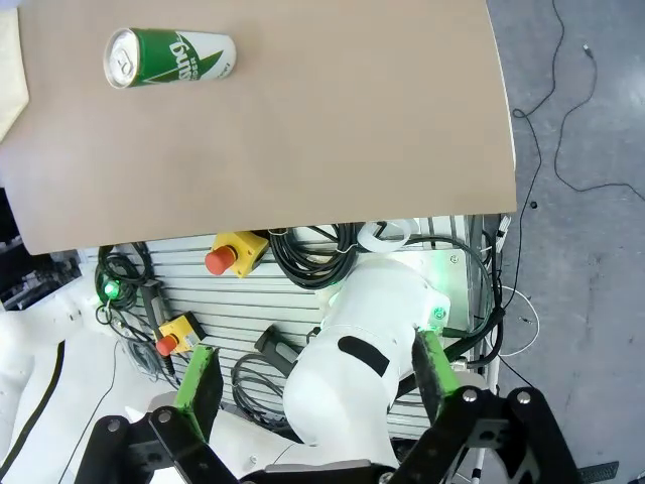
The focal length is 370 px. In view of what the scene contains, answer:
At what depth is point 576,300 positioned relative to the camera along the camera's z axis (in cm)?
109.7

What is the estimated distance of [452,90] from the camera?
0.900 feet

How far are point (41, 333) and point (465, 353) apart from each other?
0.909 metres

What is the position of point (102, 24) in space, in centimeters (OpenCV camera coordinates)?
(-32.3, -33.1, 39.2)

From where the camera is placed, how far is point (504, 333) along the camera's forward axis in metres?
1.272

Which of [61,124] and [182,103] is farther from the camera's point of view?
[61,124]

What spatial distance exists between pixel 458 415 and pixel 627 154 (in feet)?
4.129

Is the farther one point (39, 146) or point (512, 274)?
point (512, 274)

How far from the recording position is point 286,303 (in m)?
0.638

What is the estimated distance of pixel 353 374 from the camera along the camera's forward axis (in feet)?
1.105

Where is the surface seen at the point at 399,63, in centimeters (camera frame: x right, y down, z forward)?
(6.8, -16.2, 28.2)

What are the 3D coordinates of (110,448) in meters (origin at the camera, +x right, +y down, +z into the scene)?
(-0.062, 0.058, 0.082)

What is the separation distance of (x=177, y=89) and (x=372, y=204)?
27.2cm

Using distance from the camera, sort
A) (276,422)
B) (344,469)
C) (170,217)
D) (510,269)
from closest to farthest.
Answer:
(344,469) → (170,217) → (276,422) → (510,269)

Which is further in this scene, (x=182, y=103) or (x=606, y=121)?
(x=606, y=121)

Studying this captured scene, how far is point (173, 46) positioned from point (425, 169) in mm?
246

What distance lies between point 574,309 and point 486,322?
0.941 meters

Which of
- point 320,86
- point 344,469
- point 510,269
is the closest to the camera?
point 344,469

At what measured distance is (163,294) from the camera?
0.807 metres

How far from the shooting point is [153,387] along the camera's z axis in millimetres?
1062

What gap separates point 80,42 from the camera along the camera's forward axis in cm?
42.3

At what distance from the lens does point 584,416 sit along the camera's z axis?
48.80 inches

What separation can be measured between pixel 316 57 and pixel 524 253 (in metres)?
1.107
